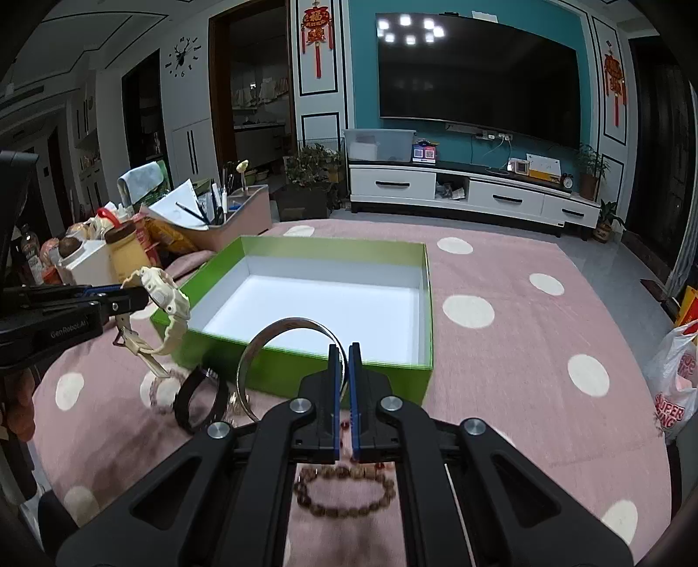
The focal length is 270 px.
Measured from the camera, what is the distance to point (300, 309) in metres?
0.351

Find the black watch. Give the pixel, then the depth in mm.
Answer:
(196, 401), 228 mm

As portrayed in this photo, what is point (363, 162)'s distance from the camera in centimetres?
173.5

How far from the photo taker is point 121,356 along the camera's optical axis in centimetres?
26.9

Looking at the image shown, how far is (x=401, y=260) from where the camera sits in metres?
0.356

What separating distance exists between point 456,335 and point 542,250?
37.1cm

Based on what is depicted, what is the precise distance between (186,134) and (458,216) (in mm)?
2777

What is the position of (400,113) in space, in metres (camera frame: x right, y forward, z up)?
(0.413, 1.685, 1.271)

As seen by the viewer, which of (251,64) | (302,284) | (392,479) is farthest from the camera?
(251,64)

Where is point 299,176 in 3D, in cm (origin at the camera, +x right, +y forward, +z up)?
(-35.9, 195.2, 82.7)

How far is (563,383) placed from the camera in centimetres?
21.1

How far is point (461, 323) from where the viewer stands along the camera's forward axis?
1.027 ft

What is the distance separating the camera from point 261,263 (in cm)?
40.8

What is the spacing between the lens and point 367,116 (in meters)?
1.804

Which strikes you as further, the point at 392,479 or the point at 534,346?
the point at 534,346

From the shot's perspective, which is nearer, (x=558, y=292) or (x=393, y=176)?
(x=558, y=292)

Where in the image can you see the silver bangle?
(262, 345)

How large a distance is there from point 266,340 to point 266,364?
0.078 metres

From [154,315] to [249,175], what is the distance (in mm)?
3262
